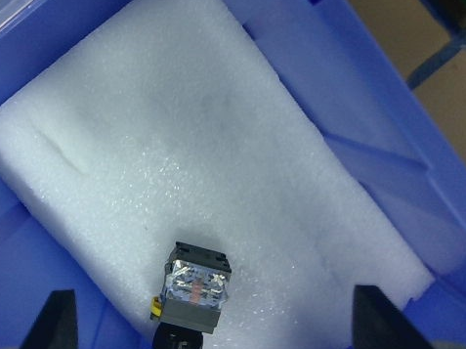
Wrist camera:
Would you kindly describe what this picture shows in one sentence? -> A small black component with a clear, shiny top rests on a white foam pad inside a blue plastic bin, with two dark gripper fingers visible at the bottom edge.
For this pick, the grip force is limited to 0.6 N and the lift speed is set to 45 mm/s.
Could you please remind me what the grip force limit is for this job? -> The grip force limit is 0.6 N.
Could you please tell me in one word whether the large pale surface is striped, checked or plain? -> Plain
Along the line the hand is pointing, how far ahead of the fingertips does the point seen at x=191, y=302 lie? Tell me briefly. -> 0.089 meters more.
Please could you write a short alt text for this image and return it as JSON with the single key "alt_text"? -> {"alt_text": "Small black part with a clear top on white foam in a blue bin, seen from above a gripper"}
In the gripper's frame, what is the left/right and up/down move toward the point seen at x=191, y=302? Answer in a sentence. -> The move is 0.004 meters left and 0.046 meters down.
